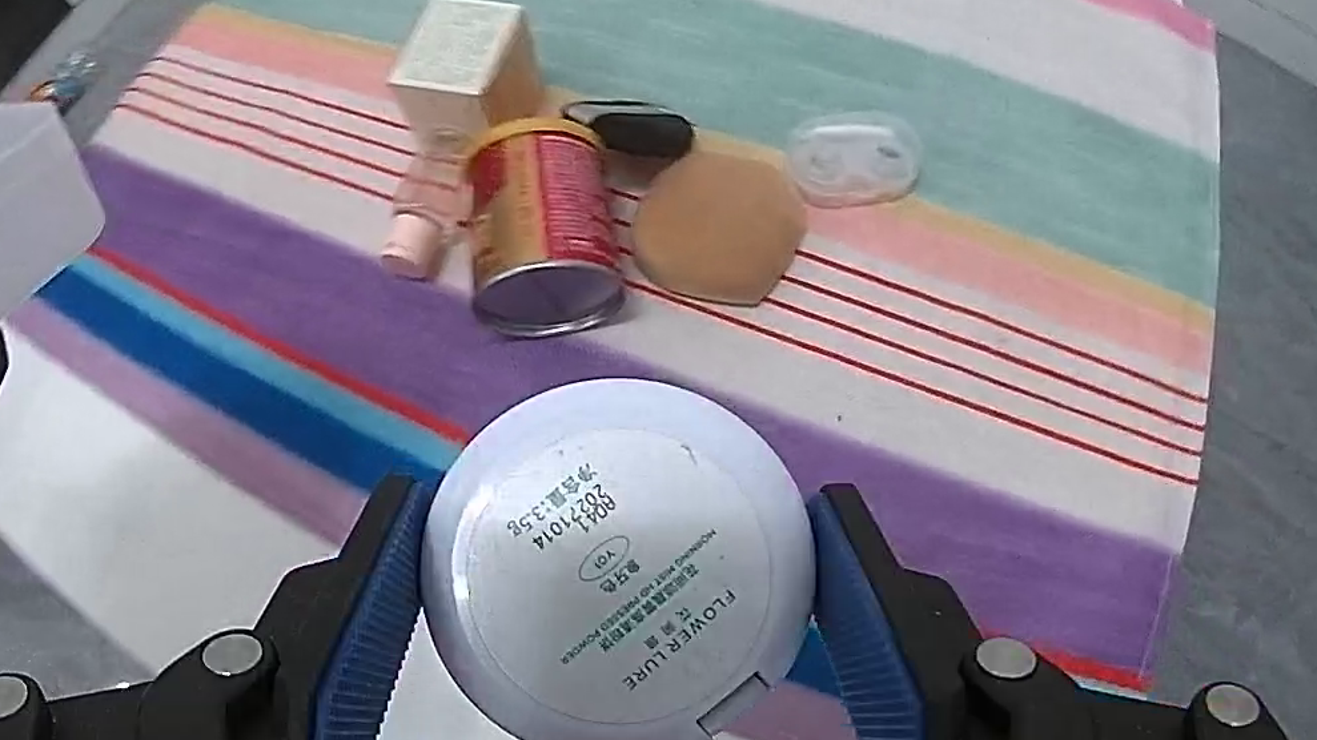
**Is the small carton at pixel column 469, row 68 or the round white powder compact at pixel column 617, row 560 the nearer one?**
The round white powder compact.

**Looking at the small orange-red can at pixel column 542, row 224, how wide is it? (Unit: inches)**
Approximately 1.9in.

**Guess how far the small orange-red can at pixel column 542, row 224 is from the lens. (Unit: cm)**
Approximately 27.5cm.

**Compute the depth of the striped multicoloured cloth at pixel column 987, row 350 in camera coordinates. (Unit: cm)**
Approximately 29.0cm.

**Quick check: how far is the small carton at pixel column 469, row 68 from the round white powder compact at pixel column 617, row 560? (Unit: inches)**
Approximately 9.8in.

